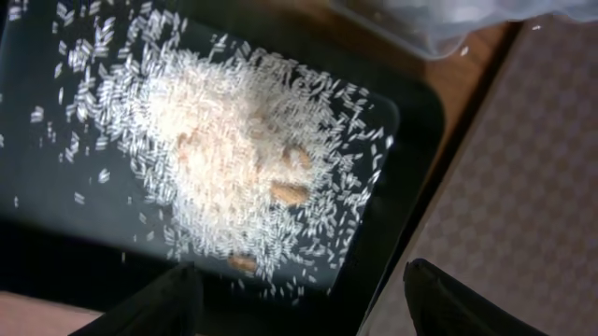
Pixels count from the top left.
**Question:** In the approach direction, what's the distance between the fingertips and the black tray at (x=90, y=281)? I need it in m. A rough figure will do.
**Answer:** 0.07 m.

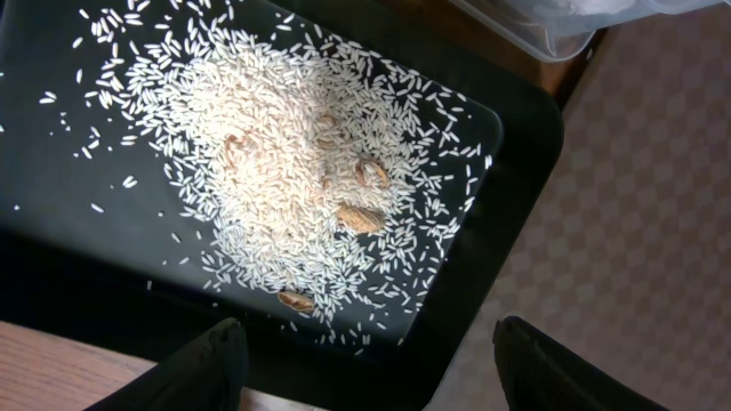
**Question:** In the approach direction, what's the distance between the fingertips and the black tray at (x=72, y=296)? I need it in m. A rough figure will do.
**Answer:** 0.07 m.

